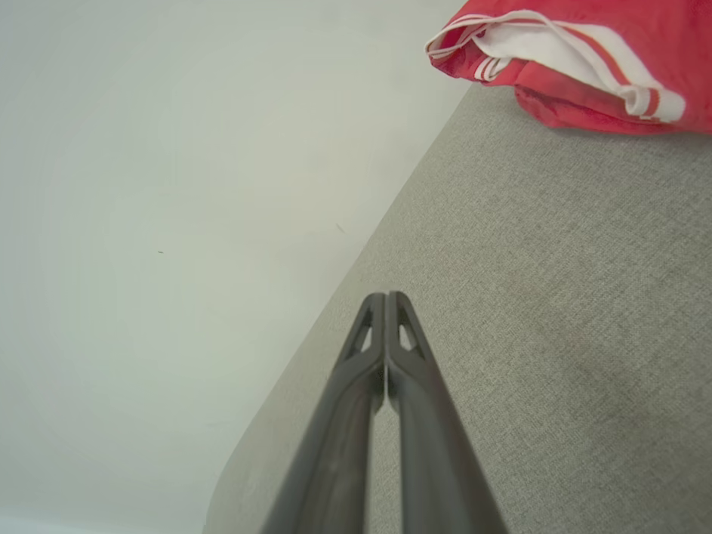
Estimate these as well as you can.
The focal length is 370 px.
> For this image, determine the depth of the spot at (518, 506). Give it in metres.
roughly 0.156 metres
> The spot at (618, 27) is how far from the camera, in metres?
roughly 0.157 metres
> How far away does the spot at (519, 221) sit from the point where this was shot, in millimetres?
roughly 244 millimetres
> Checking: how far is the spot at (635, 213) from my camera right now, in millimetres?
roughly 171 millimetres
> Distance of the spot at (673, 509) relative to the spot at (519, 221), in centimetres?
roughly 17.8 centimetres
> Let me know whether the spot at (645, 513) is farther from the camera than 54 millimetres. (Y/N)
Y
